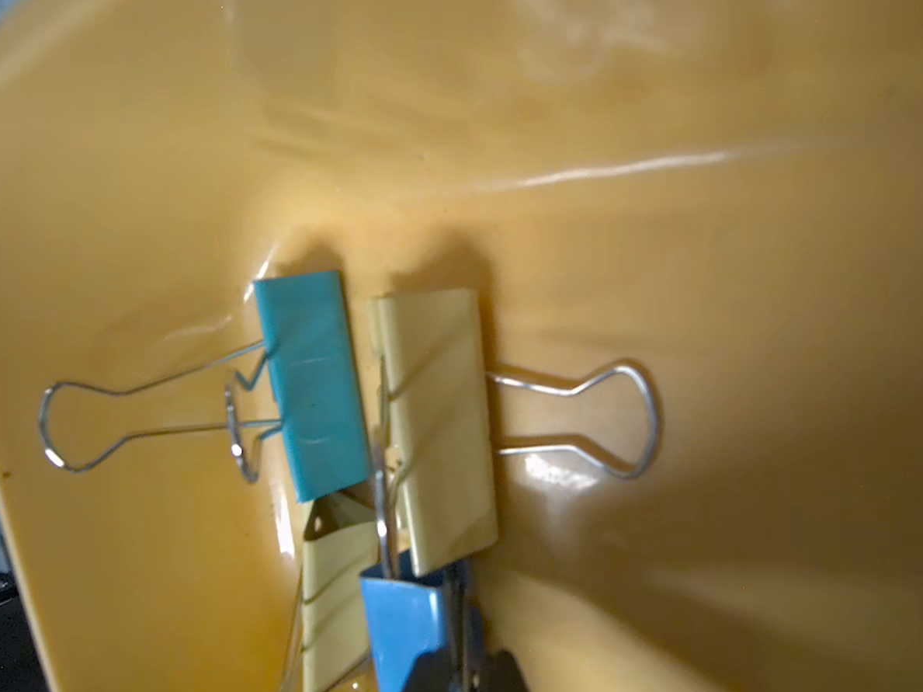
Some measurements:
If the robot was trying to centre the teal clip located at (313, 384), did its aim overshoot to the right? Yes.
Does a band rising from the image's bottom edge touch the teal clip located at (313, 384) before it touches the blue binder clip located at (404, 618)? No.
